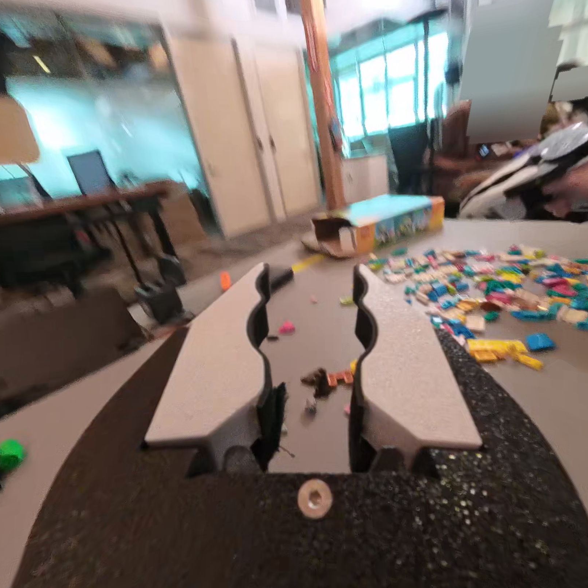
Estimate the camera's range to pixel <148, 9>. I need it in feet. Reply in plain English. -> I'd estimate 10.6 ft.
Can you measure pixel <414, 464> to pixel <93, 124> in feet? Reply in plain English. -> approx 13.6 ft
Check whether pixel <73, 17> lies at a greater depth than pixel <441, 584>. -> Yes.
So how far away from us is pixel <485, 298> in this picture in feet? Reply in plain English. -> Roughly 1.2 ft.
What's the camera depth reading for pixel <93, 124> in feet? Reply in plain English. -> Around 10.5 ft.
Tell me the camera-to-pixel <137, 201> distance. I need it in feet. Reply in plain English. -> Depth: 5.1 ft.
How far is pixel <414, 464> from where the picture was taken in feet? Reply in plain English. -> Pixel <414, 464> sits about 0.2 ft away.
